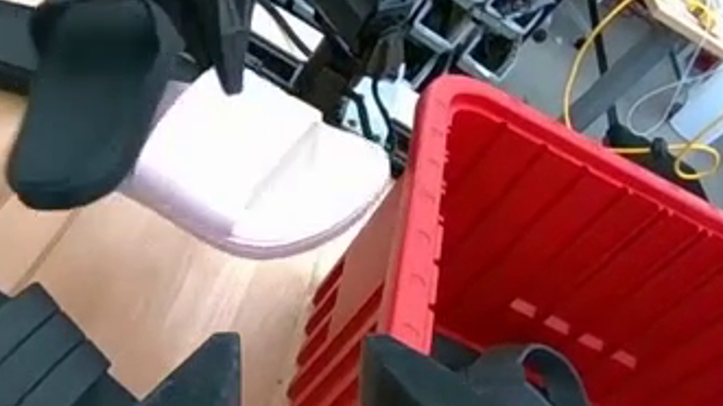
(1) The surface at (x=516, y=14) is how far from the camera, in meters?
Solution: approx. 2.322 m
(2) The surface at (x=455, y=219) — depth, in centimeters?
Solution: approx. 55.7 cm
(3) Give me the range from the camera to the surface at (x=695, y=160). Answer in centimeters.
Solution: approx. 266.1 cm
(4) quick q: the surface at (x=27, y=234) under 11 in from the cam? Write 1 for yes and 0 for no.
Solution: 0
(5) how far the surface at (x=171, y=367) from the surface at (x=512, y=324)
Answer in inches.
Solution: approx. 11.6 in
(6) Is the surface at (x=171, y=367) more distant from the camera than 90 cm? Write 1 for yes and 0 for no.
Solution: 0
